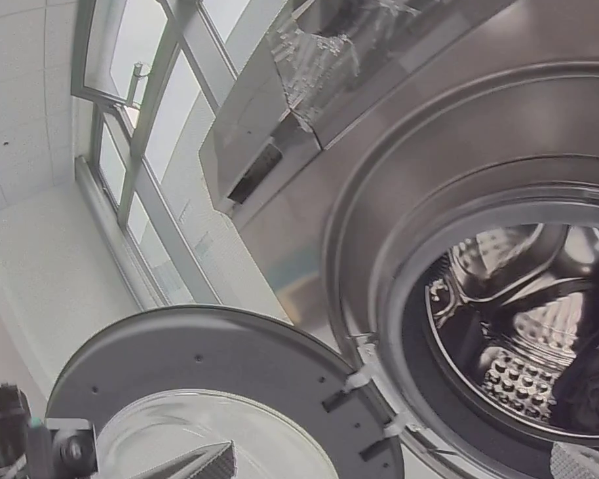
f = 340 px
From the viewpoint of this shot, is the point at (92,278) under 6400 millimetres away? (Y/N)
Y.

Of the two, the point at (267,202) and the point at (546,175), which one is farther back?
point at (267,202)

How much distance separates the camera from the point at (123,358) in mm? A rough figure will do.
331

